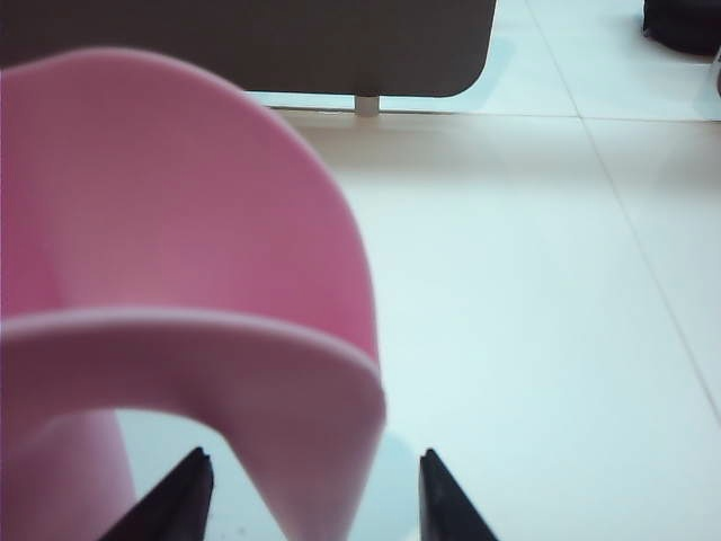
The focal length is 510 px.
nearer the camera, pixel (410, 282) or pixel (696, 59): Pixel (410, 282)
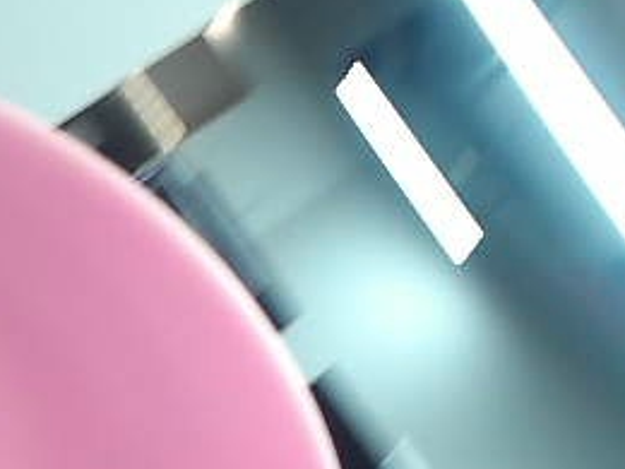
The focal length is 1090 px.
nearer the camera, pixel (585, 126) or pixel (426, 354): Pixel (585, 126)
